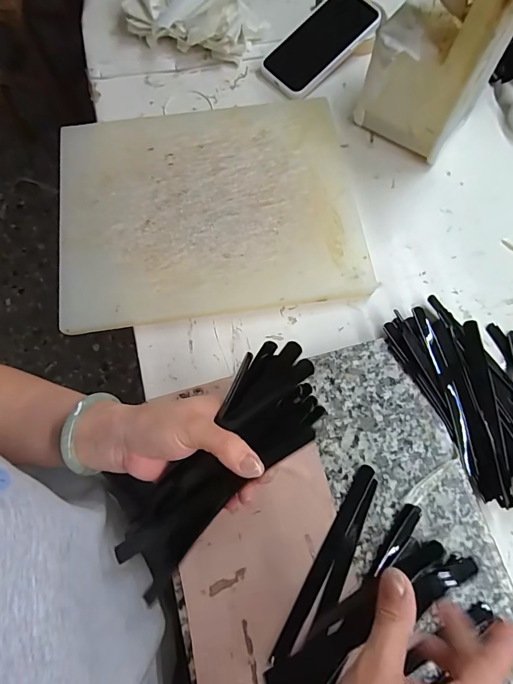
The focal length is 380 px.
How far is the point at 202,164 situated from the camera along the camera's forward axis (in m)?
0.468

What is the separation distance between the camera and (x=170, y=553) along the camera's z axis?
0.284m

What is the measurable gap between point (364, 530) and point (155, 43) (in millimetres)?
687

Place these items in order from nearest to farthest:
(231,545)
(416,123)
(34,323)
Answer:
(231,545), (416,123), (34,323)

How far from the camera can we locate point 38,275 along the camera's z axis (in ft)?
4.076

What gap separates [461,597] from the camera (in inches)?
12.61

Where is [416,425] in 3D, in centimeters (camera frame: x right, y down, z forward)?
(15.4, 8.1, 36.5)

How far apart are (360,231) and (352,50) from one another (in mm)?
294

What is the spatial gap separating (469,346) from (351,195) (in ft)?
0.726

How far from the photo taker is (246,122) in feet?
1.610

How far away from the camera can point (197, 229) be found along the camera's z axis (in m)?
0.437

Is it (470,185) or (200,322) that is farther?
(470,185)

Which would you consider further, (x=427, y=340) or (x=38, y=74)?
(x=38, y=74)

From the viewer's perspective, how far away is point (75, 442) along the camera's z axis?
0.304 metres

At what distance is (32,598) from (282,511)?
19.7 centimetres

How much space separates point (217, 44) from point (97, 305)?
411 millimetres

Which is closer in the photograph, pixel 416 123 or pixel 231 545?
pixel 231 545

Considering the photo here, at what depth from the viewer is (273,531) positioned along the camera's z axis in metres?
0.337

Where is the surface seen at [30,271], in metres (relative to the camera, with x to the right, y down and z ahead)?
(-0.742, -0.231, 1.244)

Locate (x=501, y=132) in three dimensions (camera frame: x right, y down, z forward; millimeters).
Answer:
(328, -281, 509)

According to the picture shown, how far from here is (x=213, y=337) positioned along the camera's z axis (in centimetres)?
42.1

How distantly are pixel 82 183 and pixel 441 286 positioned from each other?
0.444 m

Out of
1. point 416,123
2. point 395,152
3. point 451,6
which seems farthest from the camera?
point 395,152
